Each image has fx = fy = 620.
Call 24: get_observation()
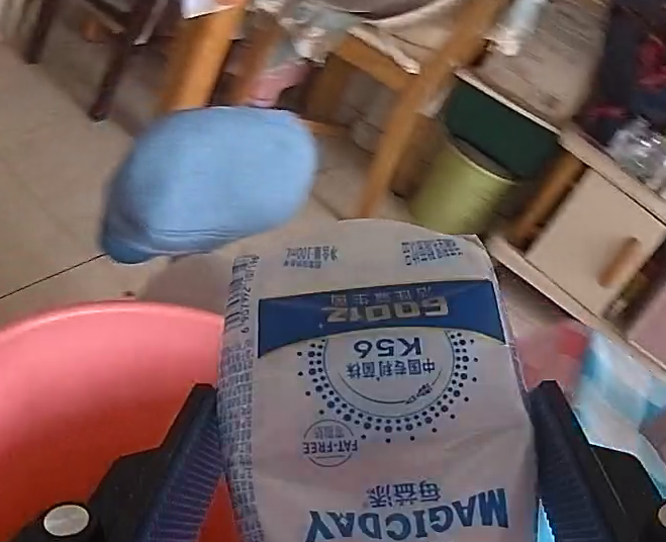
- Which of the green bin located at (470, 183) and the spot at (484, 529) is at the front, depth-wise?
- the spot at (484, 529)
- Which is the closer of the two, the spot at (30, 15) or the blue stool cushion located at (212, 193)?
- the blue stool cushion located at (212, 193)
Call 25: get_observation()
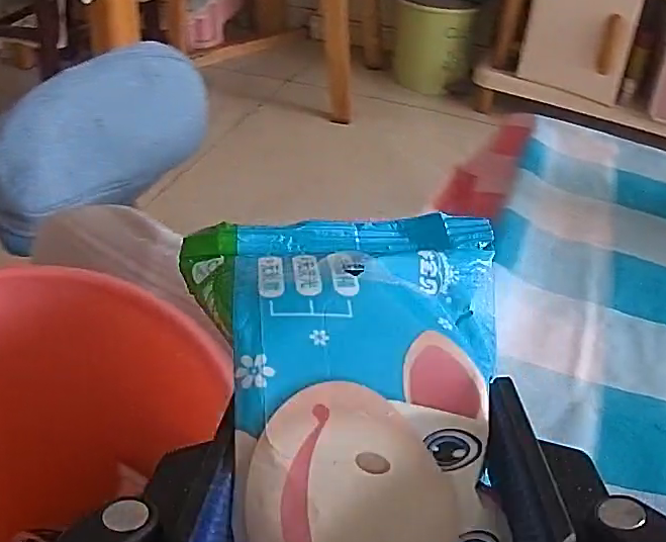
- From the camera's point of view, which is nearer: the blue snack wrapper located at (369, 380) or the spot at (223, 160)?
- the blue snack wrapper located at (369, 380)
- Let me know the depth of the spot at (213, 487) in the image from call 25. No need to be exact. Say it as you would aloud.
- nine centimetres
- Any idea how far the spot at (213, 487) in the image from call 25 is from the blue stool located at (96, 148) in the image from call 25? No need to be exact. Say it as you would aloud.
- forty-six centimetres
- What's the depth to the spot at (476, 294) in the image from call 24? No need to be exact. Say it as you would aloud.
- twelve centimetres
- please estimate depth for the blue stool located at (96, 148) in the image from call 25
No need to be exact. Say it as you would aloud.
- forty-nine centimetres
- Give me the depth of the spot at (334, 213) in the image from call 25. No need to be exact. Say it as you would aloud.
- one hundred seventeen centimetres
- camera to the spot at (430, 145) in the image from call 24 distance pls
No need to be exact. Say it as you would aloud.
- one hundred sixty-eight centimetres
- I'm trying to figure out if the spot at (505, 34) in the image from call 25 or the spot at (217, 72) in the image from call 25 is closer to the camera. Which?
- the spot at (505, 34) in the image from call 25
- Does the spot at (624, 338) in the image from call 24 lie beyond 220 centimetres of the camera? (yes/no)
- no
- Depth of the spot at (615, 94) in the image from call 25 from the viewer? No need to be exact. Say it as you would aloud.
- one hundred thirty centimetres
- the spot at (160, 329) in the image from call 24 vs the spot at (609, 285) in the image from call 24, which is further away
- the spot at (609, 285) in the image from call 24
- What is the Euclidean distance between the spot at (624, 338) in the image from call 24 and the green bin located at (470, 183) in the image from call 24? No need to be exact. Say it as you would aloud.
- fifty-six centimetres
